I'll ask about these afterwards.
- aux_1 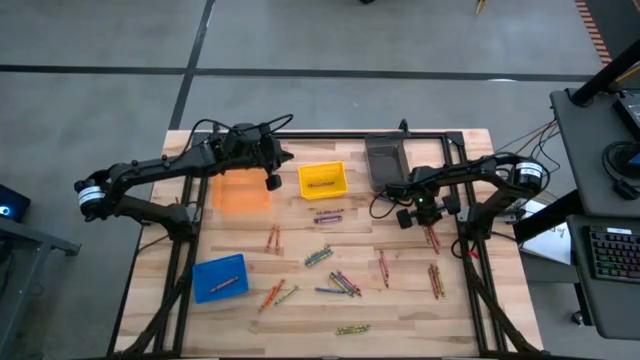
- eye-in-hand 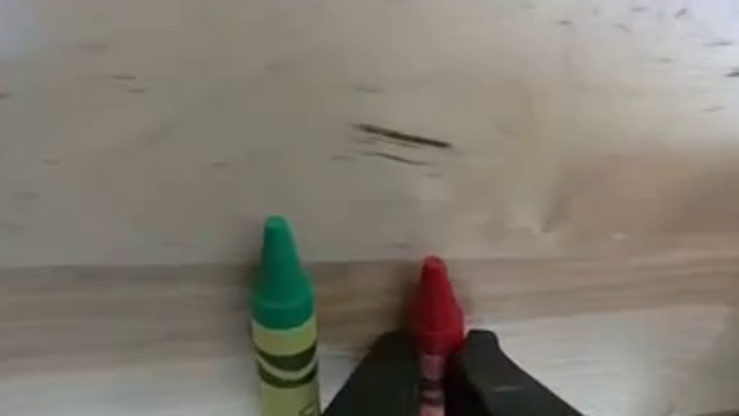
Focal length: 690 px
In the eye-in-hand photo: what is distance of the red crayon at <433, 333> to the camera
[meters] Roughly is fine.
0.10
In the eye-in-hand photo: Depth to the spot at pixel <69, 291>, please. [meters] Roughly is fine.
0.09
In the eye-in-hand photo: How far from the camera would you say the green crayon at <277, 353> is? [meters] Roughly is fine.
0.09
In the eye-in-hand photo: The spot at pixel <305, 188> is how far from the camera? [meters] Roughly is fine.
0.09
